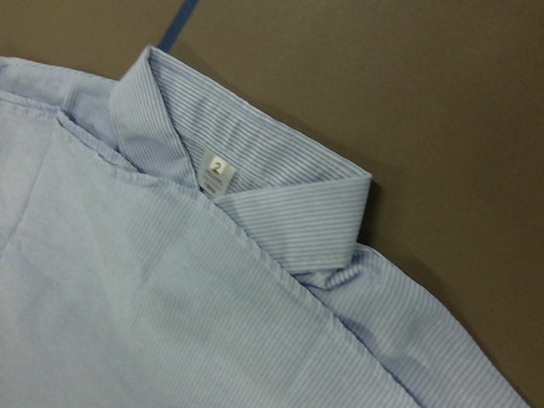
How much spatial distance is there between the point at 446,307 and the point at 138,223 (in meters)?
0.19

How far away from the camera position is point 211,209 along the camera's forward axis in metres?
0.23

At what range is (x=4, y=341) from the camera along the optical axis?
13.26 inches

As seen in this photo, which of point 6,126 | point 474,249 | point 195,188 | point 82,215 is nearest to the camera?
point 474,249

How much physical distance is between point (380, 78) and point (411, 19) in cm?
3.0

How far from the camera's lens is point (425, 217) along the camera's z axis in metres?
0.19

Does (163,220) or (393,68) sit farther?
(163,220)

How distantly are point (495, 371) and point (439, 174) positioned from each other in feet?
0.31

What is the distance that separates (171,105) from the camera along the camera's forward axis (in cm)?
25.1

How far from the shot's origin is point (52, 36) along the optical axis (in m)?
0.30

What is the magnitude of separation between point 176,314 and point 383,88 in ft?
0.59

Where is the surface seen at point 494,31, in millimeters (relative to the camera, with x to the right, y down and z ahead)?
(98, -77, 174)

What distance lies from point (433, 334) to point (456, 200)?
0.214 ft

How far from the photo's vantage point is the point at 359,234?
20.5 cm

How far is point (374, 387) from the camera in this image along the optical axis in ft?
0.64

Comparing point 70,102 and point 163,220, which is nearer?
point 163,220

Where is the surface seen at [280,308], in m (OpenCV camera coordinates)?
(0.004, 0.057, 0.209)

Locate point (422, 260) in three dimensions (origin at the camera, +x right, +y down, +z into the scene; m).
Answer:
(0.073, 0.028, 0.193)

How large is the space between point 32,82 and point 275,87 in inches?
8.34

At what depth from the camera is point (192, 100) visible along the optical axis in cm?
24.4

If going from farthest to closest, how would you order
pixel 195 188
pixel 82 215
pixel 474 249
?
pixel 82 215 → pixel 195 188 → pixel 474 249

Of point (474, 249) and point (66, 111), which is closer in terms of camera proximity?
point (474, 249)

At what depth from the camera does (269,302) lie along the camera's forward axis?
211mm
